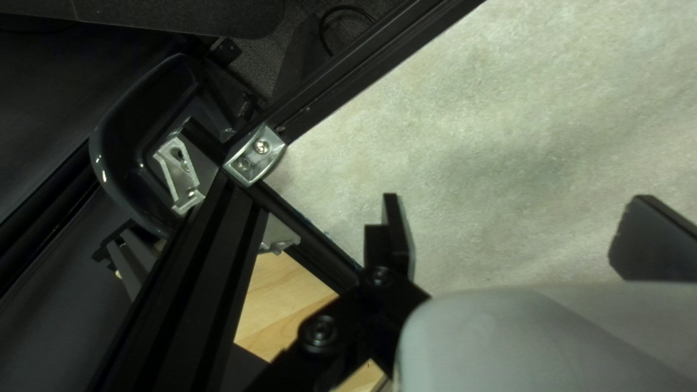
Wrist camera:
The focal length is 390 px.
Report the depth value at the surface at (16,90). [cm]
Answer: Approximately 57.3 centimetres.
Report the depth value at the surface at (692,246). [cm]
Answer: Approximately 11.7 centimetres.
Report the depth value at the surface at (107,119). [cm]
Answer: Approximately 22.3 centimetres.
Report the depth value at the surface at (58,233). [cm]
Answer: Approximately 50.1 centimetres.
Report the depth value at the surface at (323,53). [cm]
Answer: Approximately 107.7 centimetres.
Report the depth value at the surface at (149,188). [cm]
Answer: Approximately 23.1 centimetres.
